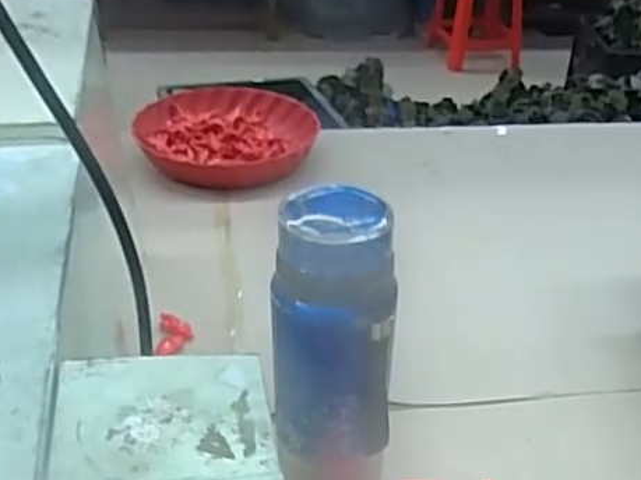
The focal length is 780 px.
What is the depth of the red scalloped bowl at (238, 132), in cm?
109.8
